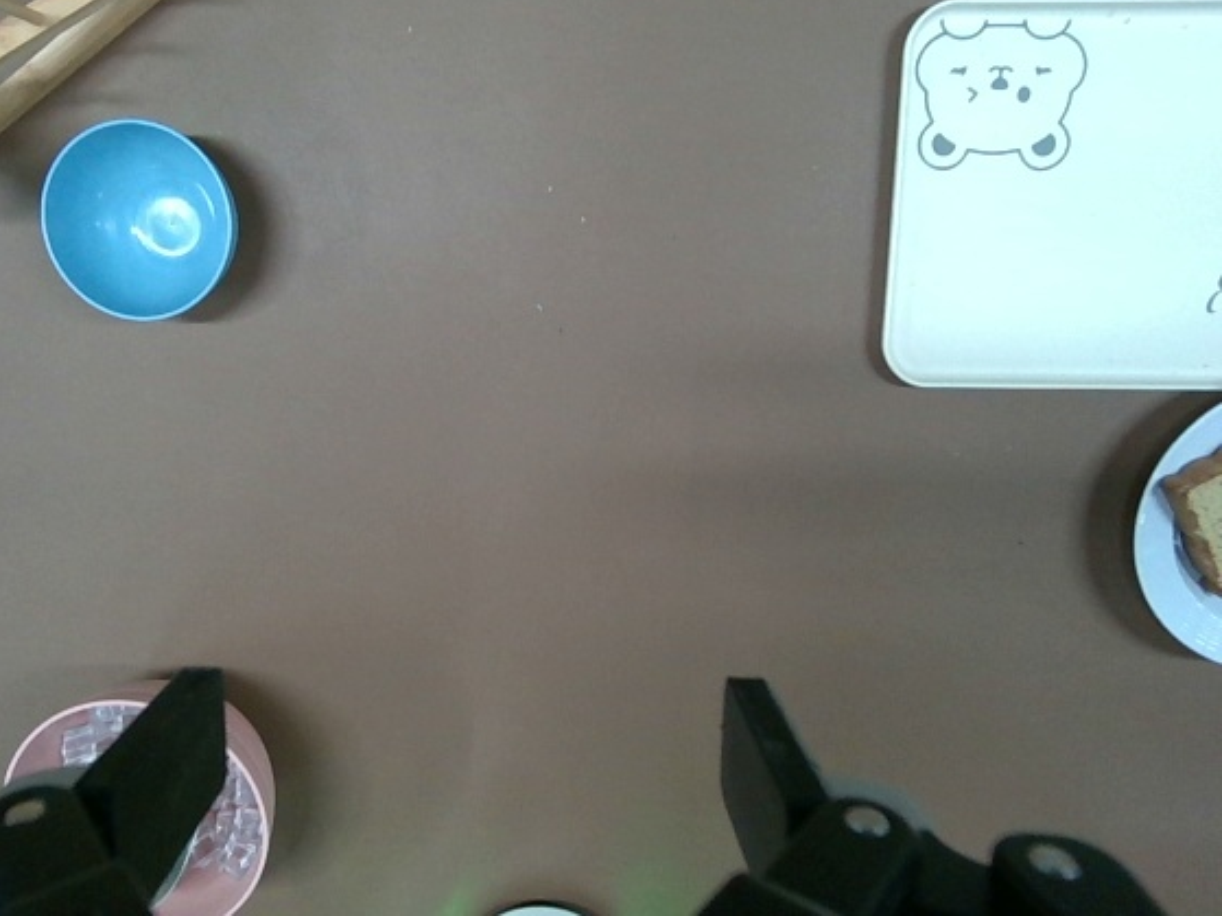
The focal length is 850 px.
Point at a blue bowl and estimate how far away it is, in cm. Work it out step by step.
Position in the image: (136, 204)
Edge pixels: (138, 121), (138, 320)
Size in the image = 320 − 121 = 199 px
Physical size ≈ 13.6 cm
Depth = focal length × physical size ÷ size in the image = 850 × 13.6 ÷ 199 = 58.1 cm
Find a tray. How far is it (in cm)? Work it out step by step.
Position in the image: (1054, 250)
Edge pixels: (1052, 1), (1052, 385)
Size in the image = 385 − 1 = 384 px
Physical size ≈ 26.6 cm
Depth = focal length × physical size ÷ size in the image = 850 × 26.6 ÷ 384 = 58.9 cm
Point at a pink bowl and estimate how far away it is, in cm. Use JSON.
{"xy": [33, 757], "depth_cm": 62.9}
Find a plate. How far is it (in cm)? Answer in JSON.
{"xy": [1185, 608], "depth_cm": 61.7}
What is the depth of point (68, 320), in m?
0.642
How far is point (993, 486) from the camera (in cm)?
63.3
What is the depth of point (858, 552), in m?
0.646
